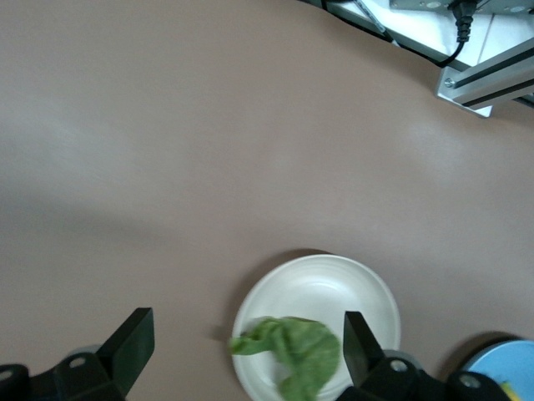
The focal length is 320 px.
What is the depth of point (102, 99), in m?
0.346
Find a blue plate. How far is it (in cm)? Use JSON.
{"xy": [513, 372], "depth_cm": 42.5}
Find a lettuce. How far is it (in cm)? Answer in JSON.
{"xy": [300, 352], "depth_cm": 37.4}
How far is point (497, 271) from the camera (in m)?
0.436
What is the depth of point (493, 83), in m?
0.338
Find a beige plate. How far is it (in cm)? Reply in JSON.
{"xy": [334, 288], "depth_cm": 38.7}
